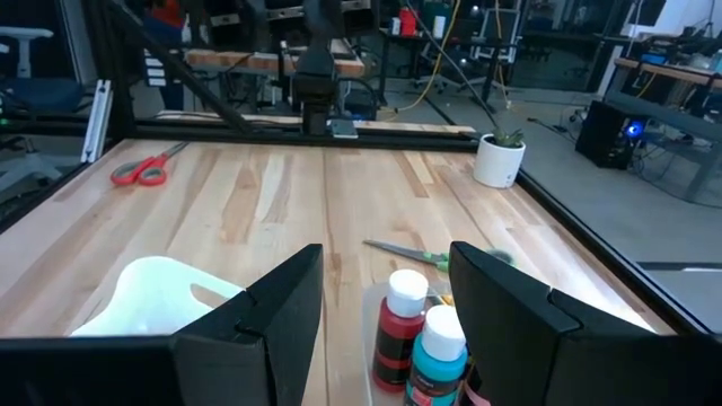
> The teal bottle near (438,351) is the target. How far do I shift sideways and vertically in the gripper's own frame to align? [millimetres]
Right by 37mm; down by 110mm
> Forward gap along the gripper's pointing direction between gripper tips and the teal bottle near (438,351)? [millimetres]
Around 83mm
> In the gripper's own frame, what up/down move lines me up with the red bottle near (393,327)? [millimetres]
Down by 112mm
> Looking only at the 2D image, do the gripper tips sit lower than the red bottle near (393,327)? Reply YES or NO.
NO
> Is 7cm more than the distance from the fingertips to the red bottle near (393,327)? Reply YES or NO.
NO
